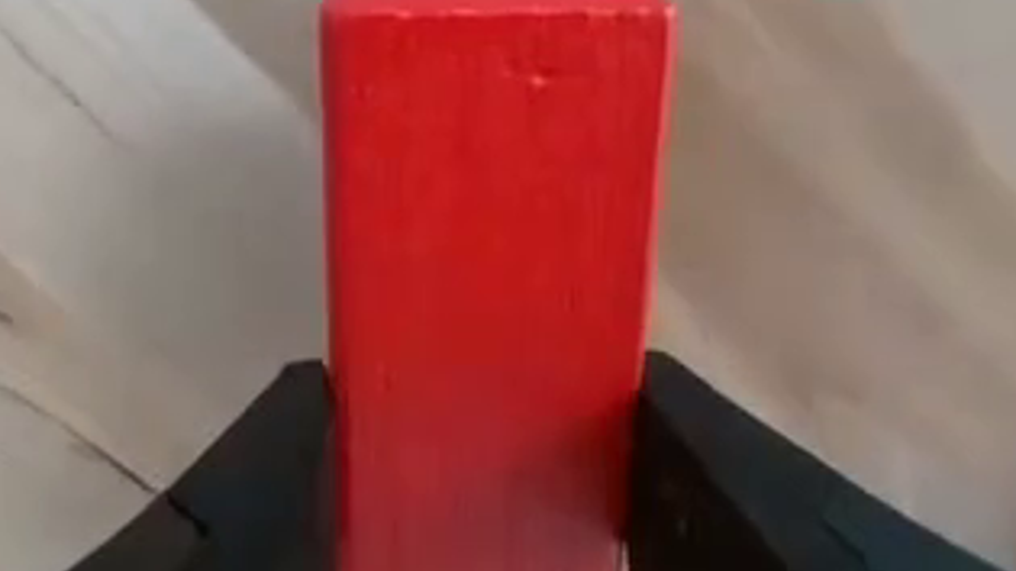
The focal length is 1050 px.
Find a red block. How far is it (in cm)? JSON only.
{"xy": [495, 82], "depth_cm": 8.4}
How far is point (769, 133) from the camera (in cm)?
11.6
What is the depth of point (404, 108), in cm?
8.4
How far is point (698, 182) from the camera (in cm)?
11.9
